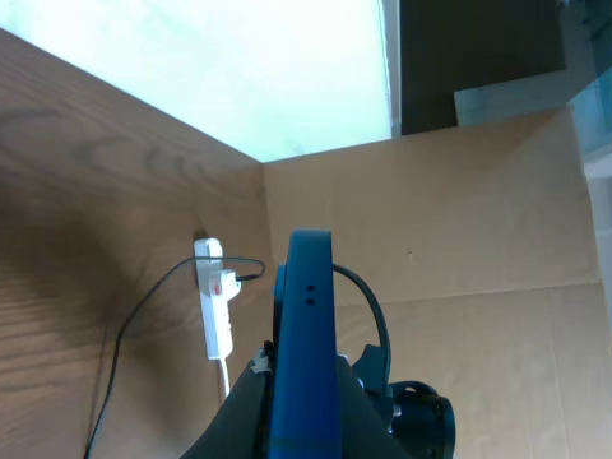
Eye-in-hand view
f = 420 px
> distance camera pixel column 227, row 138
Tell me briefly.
The z-distance from the camera to pixel column 227, row 138 is 0.865 m.
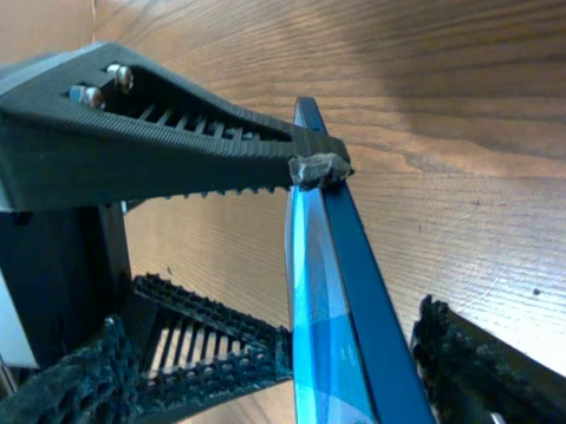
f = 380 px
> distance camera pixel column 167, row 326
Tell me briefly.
The z-distance from the camera to pixel column 167, row 326 is 0.154 m.
